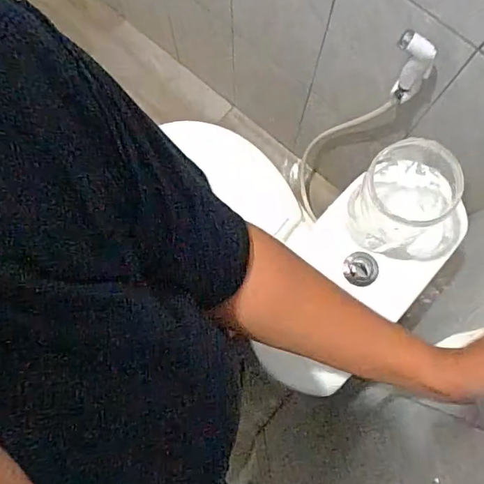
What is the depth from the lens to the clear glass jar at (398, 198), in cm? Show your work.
Edge pixels: (407, 138), (407, 259)
True span across the view ~ 14.9 cm
Span in pixels = 259 - 138 = 121 px
Focal length ~ 450 px
Distance = focal length * true span / span in pixels = 450 * 14.9 / 121 = 55.4 cm
